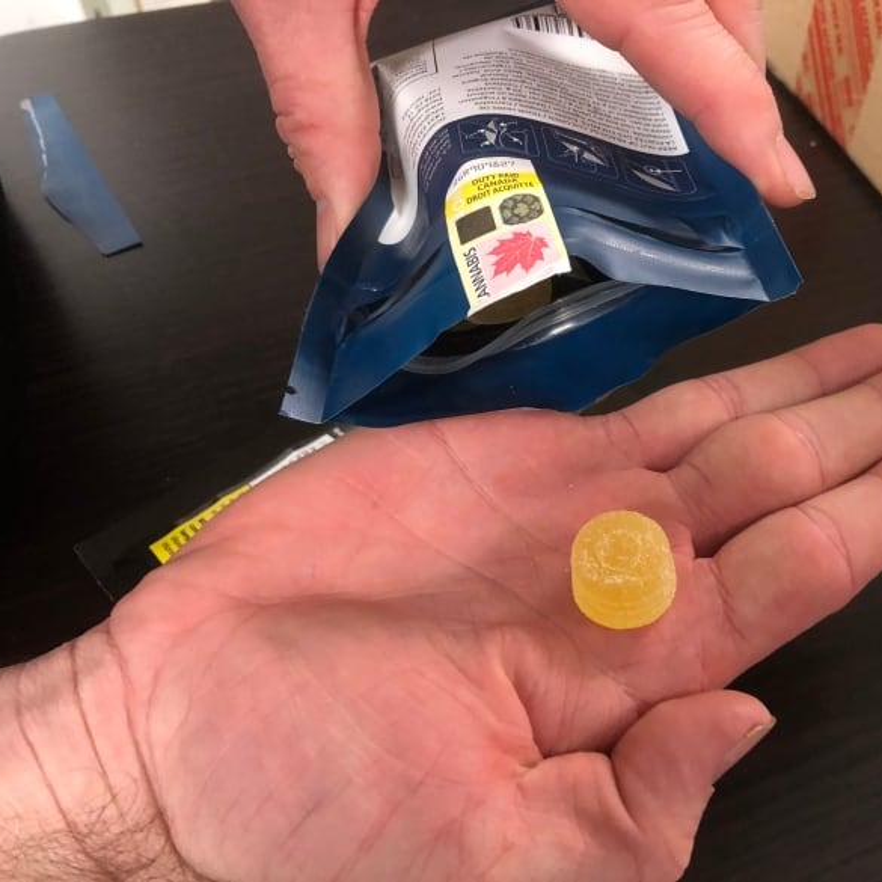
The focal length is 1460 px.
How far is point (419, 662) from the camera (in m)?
0.303
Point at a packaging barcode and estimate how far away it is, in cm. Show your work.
Position in the image: (549, 24)
Edges: (511, 20), (588, 35)
Apparent size = sqrt((588 - 511)^2 + (35 - 20)^2) = 78 px
Real size ≈ 1.9 cm
Depth = focal length * real size / apparent size = 1460 * 1.9 / 78 = 35.6 cm
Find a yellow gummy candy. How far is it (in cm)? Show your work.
Position in the image: (623, 570)
Edges: (615, 511), (629, 627)
Apparent size = sqrt((629 - 615)^2 + (627 - 511)^2) = 117 px
Real size ≈ 2.5 cm
Depth = focal length * real size / apparent size = 1460 * 2.5 / 117 = 31.2 cm
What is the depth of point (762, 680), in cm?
32.9
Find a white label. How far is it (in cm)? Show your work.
Position in the image: (514, 88)
Edges: (385, 109), (644, 82)
Apparent size = sqrt((644 - 385)^2 + (109 - 82)^2) = 260 px
Real size ≈ 6.1 cm
Depth = focal length * real size / apparent size = 1460 * 6.1 / 260 = 34.3 cm
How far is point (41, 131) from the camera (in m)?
0.443
